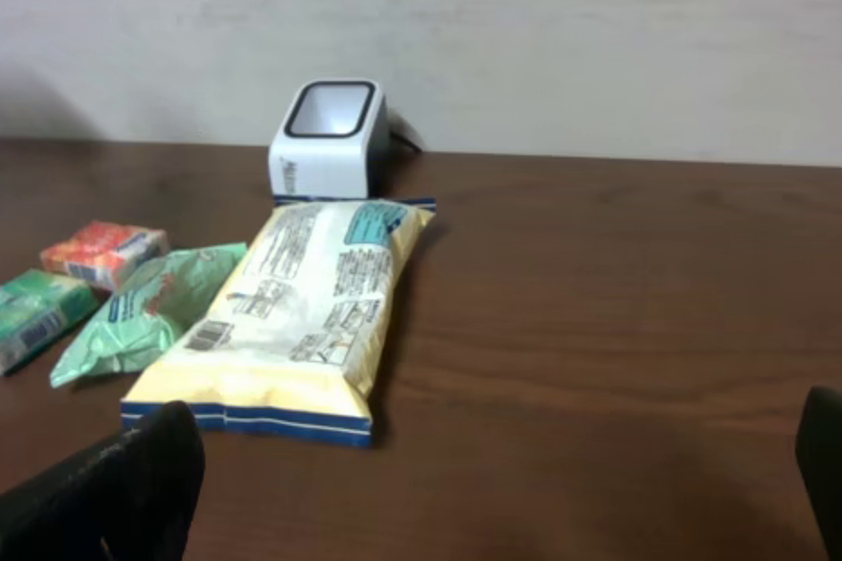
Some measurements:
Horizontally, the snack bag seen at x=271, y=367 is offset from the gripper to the left.
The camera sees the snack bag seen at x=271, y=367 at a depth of 29.6 cm.
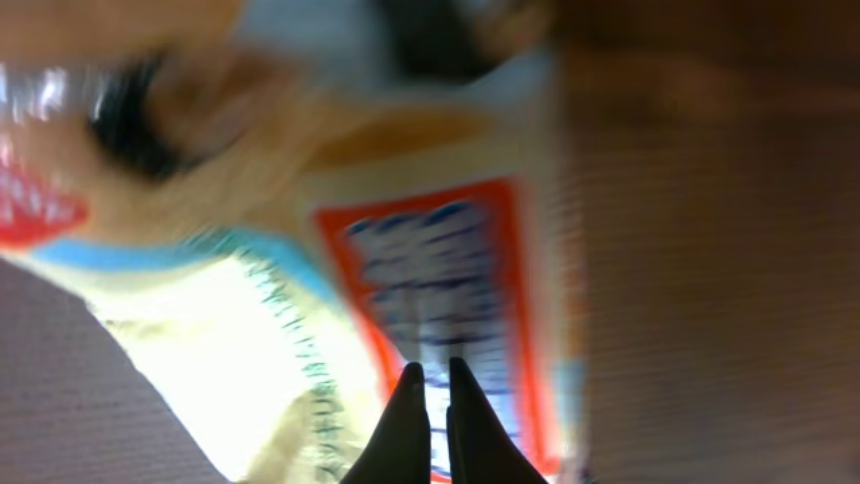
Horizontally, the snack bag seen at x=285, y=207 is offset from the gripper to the left.
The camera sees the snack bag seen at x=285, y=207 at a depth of 12.2 cm.
